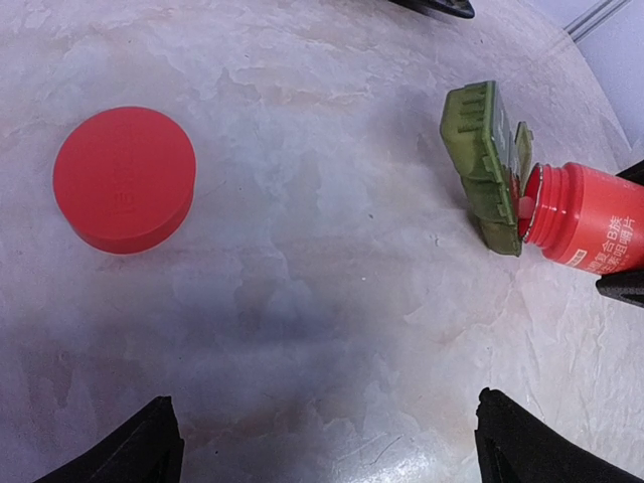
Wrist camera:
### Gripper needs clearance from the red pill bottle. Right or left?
Left

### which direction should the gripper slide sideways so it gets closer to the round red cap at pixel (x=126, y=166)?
Left

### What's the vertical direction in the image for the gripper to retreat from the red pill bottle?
Down

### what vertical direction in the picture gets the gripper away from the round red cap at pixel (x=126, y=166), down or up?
Down

